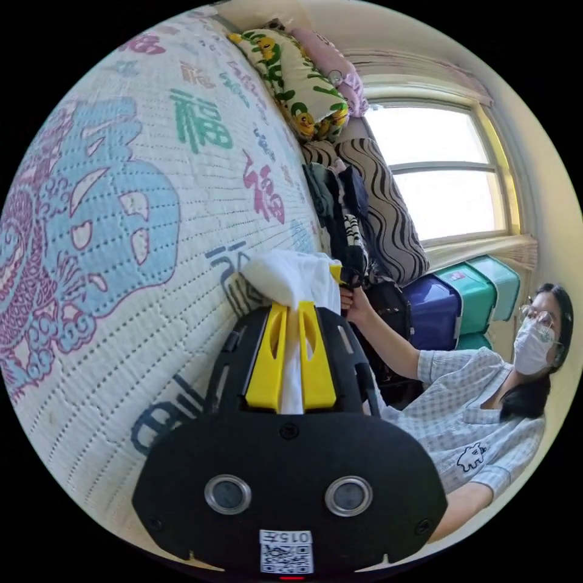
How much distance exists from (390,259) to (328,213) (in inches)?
24.61

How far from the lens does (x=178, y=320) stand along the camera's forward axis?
0.10 m

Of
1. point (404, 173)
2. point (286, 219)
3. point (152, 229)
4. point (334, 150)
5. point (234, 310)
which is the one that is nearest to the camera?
point (152, 229)

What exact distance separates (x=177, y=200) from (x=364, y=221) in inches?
48.44

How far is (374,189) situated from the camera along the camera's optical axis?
3.191 ft

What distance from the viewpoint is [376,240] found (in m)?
1.10

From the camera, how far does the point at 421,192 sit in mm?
1264

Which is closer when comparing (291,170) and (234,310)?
(234,310)

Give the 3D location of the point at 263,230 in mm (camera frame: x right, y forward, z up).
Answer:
(-47, 234, 97)

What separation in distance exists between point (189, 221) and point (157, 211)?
31 millimetres

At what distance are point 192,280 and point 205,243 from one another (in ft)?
0.12

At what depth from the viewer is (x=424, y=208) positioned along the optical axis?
51.87 inches

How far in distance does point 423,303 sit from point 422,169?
4.736 feet

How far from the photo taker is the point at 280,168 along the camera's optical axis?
1.153ft

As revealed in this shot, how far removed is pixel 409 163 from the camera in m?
1.16

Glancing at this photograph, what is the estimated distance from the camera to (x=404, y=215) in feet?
3.30

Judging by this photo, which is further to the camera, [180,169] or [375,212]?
[375,212]

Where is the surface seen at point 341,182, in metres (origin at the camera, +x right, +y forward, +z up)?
(0.240, 0.748, 0.595)

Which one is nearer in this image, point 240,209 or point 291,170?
point 240,209

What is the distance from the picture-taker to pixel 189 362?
4.02 inches

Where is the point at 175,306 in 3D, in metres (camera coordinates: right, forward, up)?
(-0.083, 0.101, -0.006)

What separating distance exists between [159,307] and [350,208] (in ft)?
3.01

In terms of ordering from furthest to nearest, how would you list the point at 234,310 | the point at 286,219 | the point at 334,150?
the point at 334,150 > the point at 286,219 > the point at 234,310
